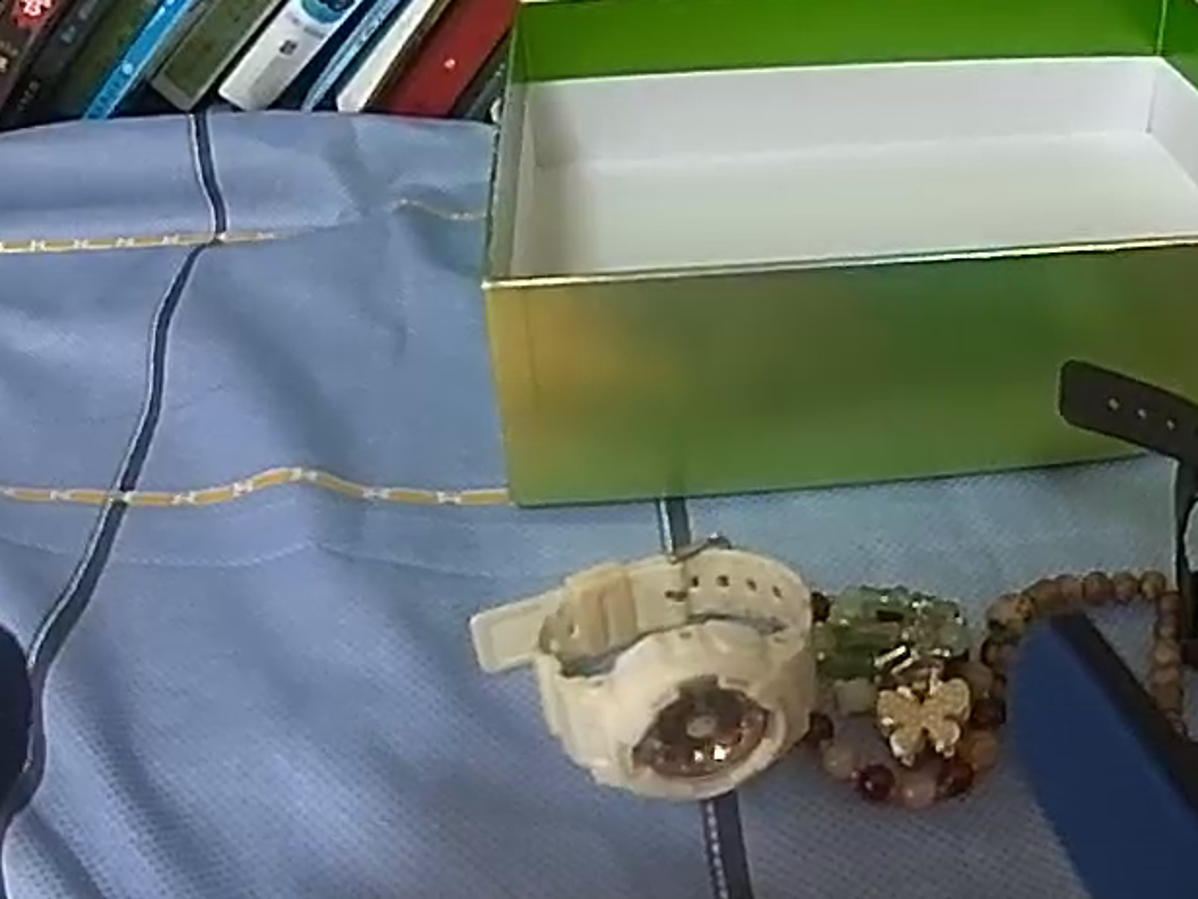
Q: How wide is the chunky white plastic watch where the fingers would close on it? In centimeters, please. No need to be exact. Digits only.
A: 6
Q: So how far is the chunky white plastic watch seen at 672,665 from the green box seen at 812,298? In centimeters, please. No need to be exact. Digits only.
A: 10
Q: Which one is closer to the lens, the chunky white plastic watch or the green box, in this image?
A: chunky white plastic watch
